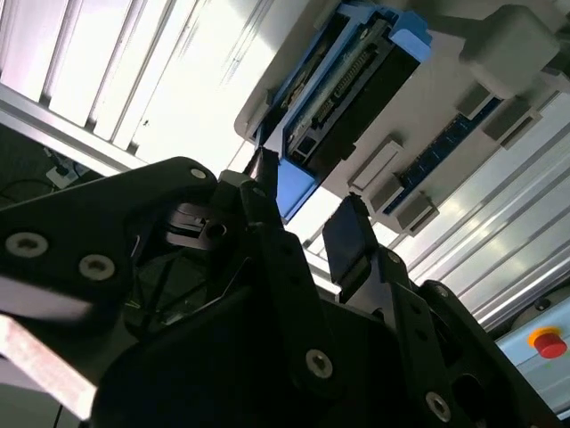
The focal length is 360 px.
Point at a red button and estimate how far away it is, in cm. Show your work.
Pixel: (550, 347)
Edges: (540, 355), (559, 336)
Size in pixels = √((559 - 540)² + (355 - 336)²) = 27 px
Actual size ≈ 2.9 cm
Depth = focal length · actual size / size in pixels = 360 · 2.9 / 27 = 38.7 cm
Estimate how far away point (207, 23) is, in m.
0.273
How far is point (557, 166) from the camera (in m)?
0.337
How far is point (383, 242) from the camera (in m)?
0.386
